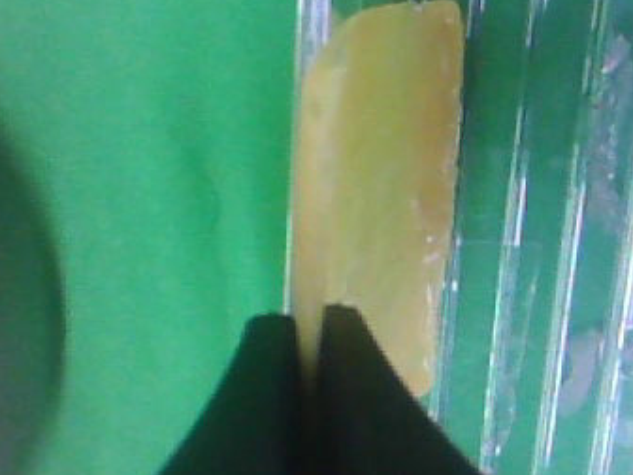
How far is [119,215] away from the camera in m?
0.197

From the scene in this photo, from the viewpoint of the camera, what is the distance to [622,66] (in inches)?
7.01

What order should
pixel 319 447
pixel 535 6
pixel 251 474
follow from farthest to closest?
pixel 535 6 > pixel 319 447 > pixel 251 474

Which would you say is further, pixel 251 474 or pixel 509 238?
pixel 509 238

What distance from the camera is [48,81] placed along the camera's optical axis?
188 millimetres

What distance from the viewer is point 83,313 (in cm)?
20.7

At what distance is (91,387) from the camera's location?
213mm

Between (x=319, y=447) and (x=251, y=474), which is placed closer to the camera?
(x=251, y=474)

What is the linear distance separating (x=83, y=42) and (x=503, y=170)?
0.087m

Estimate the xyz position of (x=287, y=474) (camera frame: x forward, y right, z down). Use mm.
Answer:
(94, -3, 23)

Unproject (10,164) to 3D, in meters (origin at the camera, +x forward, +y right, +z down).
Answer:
(0.195, -0.064, -0.015)

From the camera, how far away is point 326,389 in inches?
3.93

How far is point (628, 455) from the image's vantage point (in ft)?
0.680

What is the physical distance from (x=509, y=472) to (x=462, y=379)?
0.077 feet

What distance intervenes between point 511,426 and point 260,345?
0.372ft

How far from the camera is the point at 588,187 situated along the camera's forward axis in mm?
187

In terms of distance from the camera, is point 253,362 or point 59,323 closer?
point 253,362

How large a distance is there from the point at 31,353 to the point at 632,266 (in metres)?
0.129

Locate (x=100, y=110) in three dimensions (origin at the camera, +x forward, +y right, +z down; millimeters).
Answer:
(189, -44, -26)

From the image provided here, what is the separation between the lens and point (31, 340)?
8.28 inches

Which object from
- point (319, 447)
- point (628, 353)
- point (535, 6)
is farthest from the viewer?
point (628, 353)

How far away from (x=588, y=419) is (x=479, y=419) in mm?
22

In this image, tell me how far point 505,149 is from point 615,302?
0.128 ft
